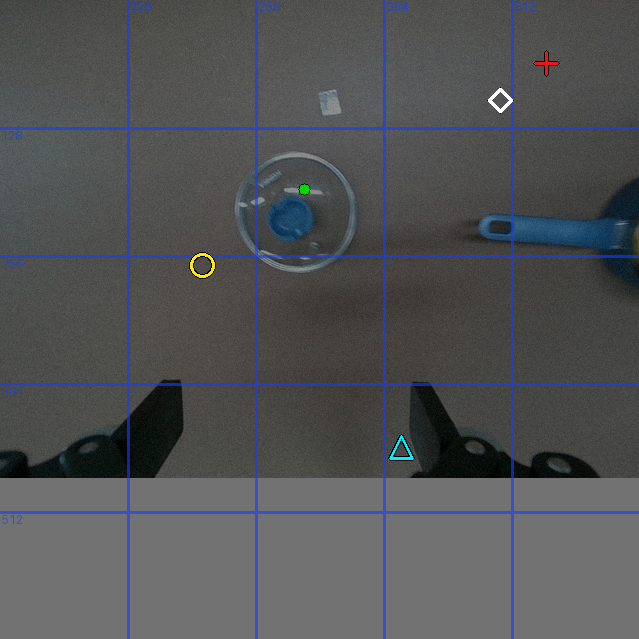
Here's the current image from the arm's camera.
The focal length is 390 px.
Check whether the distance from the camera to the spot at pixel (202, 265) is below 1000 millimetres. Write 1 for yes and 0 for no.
1
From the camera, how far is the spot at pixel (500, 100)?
490 millimetres
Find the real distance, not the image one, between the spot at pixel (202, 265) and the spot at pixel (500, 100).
474 millimetres
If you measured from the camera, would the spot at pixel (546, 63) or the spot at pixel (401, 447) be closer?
the spot at pixel (546, 63)
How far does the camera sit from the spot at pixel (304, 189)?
544 millimetres
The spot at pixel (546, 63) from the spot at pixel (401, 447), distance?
590 millimetres
